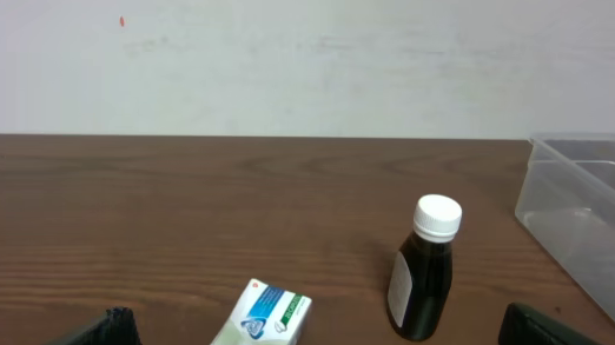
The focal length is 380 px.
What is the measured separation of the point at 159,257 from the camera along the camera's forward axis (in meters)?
0.36

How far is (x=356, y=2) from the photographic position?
1.763ft

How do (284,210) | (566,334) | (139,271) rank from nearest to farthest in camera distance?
1. (566,334)
2. (139,271)
3. (284,210)

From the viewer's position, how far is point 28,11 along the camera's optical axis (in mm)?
526

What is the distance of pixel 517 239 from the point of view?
1.340 feet

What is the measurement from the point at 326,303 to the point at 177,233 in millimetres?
178

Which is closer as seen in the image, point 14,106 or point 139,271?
point 139,271

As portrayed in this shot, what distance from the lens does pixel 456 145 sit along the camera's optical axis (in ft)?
2.06

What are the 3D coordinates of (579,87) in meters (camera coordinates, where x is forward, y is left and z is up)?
(0.611, -0.436, 0.136)

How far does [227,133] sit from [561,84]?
53.9cm

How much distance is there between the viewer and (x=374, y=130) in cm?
63.0

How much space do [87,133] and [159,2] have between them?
0.24 m

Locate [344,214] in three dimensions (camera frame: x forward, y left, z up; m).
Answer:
(0.441, -0.043, -0.049)

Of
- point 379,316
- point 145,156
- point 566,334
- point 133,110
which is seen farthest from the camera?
point 133,110

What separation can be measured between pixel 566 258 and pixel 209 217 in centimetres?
36.8

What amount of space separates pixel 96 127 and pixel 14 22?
0.551 feet

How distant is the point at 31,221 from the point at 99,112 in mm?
239

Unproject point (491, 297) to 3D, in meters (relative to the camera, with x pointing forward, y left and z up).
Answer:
(0.334, -0.165, -0.112)

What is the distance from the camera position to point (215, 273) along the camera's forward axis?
350mm

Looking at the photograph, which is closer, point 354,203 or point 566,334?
point 566,334

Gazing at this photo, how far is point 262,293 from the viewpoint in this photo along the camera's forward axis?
0.927 feet

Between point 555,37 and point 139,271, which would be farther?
point 555,37

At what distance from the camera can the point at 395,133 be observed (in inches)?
25.01
